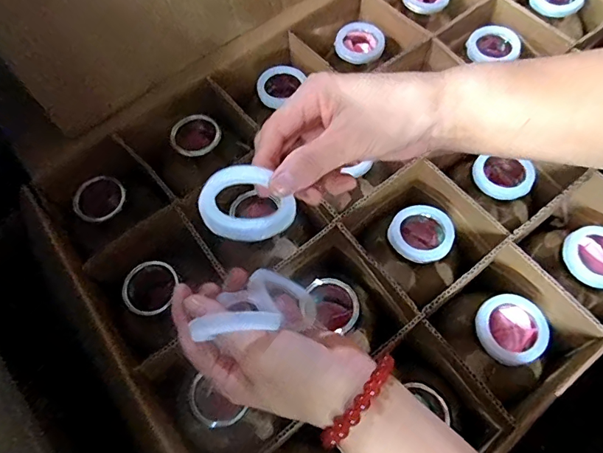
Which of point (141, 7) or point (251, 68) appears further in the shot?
point (251, 68)

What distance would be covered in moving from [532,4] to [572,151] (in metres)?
0.342

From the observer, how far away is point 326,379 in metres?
0.277

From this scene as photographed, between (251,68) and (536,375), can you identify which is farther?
(251,68)

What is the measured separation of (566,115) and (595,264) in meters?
0.208

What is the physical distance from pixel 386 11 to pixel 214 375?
0.470 metres

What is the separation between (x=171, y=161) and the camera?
511 millimetres

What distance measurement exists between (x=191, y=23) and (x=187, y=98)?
0.077m

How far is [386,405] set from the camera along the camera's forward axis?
0.276 metres

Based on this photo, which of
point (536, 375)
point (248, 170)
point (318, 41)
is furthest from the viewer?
point (318, 41)

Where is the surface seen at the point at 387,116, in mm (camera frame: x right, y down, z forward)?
(51, -65, 274)

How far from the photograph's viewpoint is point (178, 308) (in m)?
0.301

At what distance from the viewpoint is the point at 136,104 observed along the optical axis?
1.609 feet

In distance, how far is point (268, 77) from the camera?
51.1 centimetres

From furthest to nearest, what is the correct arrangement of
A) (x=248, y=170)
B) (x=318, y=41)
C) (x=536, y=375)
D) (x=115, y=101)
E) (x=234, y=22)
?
1. (x=318, y=41)
2. (x=234, y=22)
3. (x=115, y=101)
4. (x=536, y=375)
5. (x=248, y=170)

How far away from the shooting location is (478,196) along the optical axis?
1.521ft

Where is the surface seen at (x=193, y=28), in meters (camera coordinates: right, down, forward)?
(-0.114, -0.210, 0.492)

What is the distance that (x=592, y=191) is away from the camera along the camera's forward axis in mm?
451

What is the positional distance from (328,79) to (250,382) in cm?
18.9

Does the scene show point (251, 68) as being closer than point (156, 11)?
No

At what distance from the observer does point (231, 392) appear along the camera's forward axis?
0.960 feet

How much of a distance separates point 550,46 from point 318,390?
0.500 meters

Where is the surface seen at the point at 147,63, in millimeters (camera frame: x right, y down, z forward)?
(-158, -168, 477)
